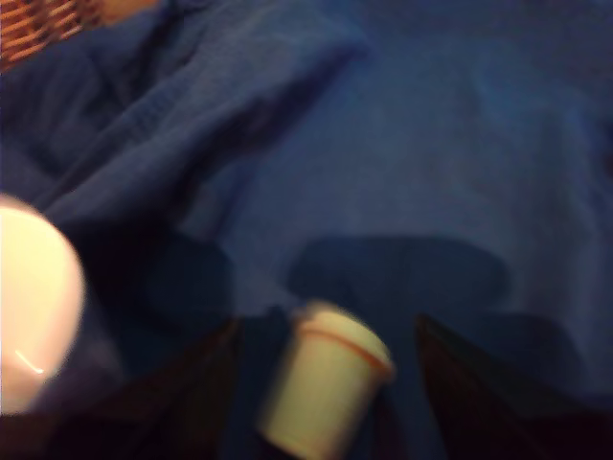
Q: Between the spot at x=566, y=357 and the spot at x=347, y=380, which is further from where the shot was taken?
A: The spot at x=566, y=357.
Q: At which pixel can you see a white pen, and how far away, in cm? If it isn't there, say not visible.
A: not visible
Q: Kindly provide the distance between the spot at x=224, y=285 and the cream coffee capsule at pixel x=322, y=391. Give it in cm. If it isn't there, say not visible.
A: 7.0 cm.
